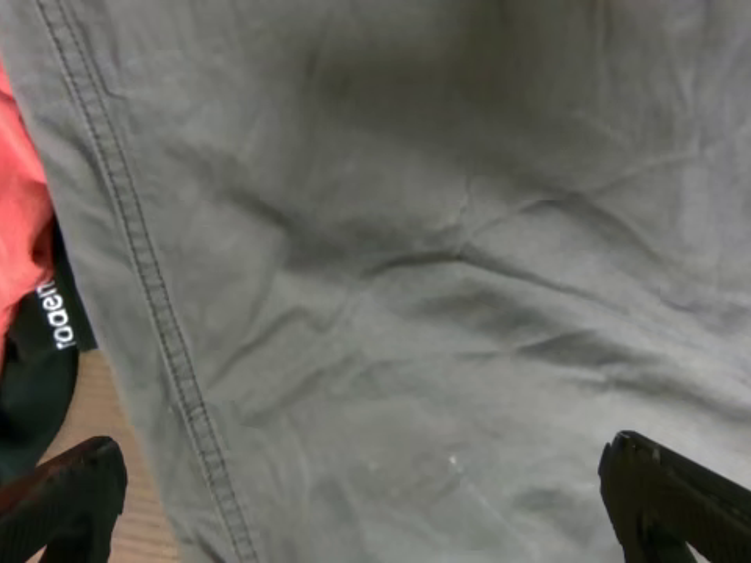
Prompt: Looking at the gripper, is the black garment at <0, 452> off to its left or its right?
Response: left

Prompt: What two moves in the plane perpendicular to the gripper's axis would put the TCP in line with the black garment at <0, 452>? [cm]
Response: 16 left / 9 down

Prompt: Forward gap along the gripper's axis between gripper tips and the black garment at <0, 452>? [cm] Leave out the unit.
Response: 9

